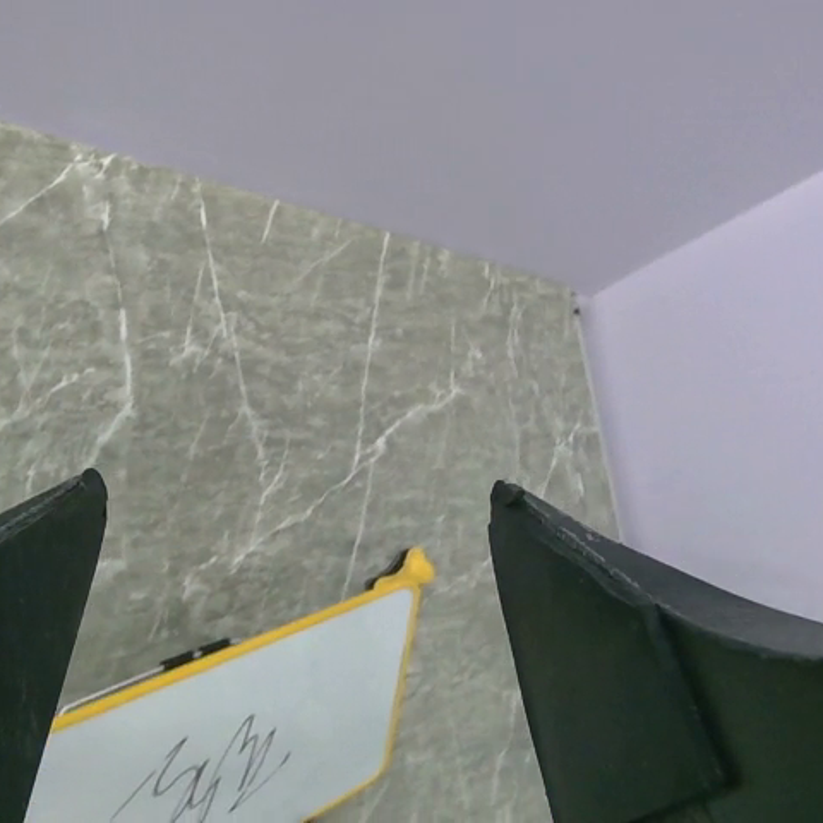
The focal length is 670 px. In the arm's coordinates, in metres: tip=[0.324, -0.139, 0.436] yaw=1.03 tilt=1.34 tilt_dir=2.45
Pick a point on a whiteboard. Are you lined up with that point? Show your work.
Whiteboard: pixel (268, 729)
Where the gripper would land, going straight down: (4, 636)
Offset right in the picture ≈ 0.161 m
Offset up in the picture ≈ -0.057 m
Picture right, in the arm's axes = (cos(yaw), sin(yaw)) = (cos(1.03), sin(1.03)) = (0.515, 0.857)
Picture up, in the arm's axes = (-sin(yaw), cos(yaw)) = (-0.857, 0.515)
Move = offset right × picture right + offset up × picture up = 0.161 × (0.515, 0.857) + (-0.057) × (-0.857, 0.515) = (0.132, 0.109) m
Goal = tip + move = (0.324, -0.139) + (0.132, 0.109) = (0.456, -0.030) m
Length of the move = √(0.132² + 0.109²) = 0.171 m
Lined up (within 0.02 m)? 0.171 ≥ 0.02, so no
